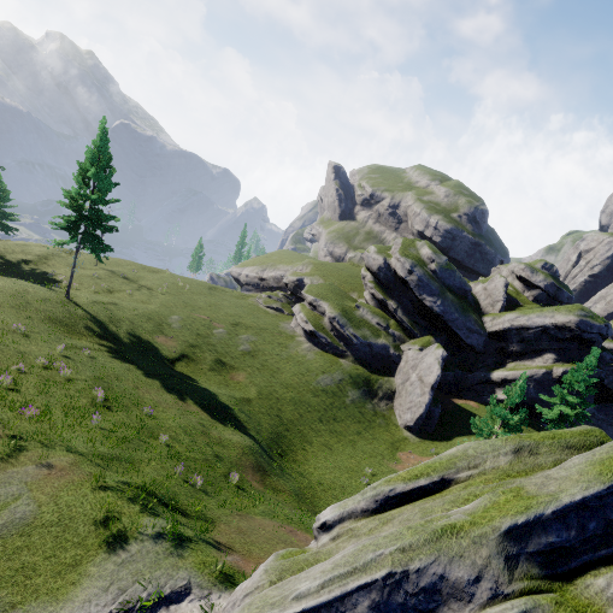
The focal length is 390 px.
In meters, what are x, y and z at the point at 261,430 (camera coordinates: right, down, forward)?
(-3.41, 9.87, 30.36)

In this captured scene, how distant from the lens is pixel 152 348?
34725mm

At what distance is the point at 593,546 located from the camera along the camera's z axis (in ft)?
19.5

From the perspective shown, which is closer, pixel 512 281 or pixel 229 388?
pixel 229 388

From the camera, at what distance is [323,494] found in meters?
26.5

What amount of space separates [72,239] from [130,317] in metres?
8.13

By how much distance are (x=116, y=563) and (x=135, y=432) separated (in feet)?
33.0

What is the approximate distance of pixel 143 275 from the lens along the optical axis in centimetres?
5343

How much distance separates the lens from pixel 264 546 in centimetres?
1531

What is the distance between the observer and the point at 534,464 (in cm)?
775

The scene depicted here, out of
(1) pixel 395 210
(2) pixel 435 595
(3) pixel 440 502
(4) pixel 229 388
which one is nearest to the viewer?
(2) pixel 435 595

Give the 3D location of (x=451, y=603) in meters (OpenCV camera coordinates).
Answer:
(2.38, 4.90, 5.90)

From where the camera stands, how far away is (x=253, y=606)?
695 centimetres

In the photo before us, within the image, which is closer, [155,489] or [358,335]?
[155,489]

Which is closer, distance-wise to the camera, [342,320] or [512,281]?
[342,320]

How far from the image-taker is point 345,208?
80.0 meters

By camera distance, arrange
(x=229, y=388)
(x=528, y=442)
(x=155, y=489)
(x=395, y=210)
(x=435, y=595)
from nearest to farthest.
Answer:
(x=435, y=595) < (x=528, y=442) < (x=155, y=489) < (x=229, y=388) < (x=395, y=210)

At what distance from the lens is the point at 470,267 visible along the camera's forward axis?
66478 mm

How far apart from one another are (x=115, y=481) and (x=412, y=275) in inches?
1461

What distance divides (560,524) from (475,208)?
70618 millimetres

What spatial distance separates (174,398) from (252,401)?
7.43 meters

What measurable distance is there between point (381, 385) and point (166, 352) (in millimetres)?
22364

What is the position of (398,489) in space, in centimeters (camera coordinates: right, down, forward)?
(206, 410, 825)
